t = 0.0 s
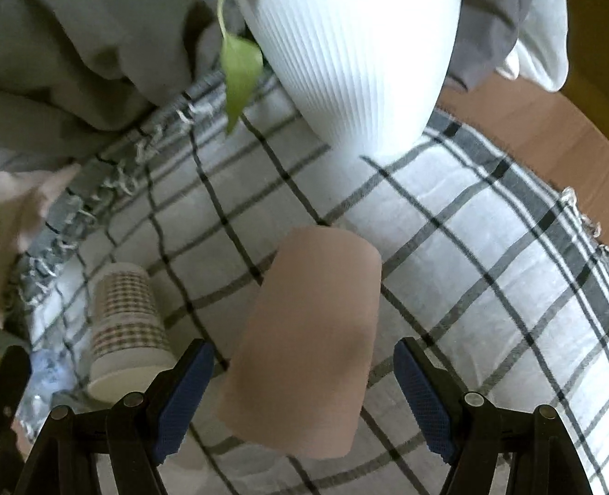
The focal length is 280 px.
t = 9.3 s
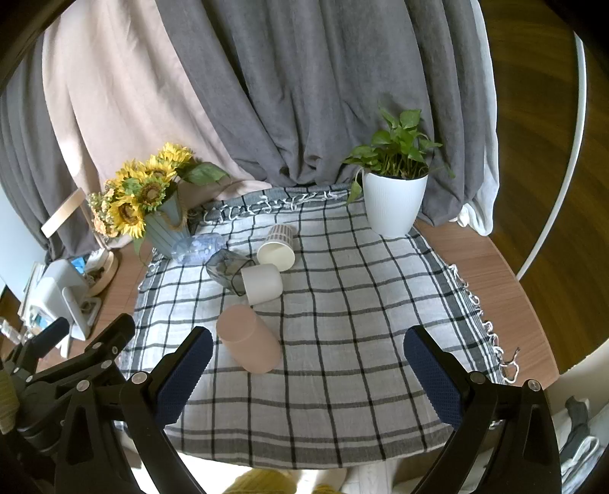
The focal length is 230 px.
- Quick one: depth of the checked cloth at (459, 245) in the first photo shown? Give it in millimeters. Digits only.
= 174
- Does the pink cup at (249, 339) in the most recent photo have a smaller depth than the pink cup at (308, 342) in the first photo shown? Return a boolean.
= false
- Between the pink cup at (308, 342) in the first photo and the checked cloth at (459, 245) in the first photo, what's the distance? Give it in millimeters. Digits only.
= 128
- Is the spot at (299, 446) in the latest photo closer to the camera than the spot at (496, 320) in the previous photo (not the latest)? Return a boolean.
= false
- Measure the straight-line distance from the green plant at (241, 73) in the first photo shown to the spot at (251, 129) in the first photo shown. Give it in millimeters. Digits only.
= 150
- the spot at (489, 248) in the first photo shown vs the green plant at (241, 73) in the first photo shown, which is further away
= spot at (489, 248) in the first photo shown
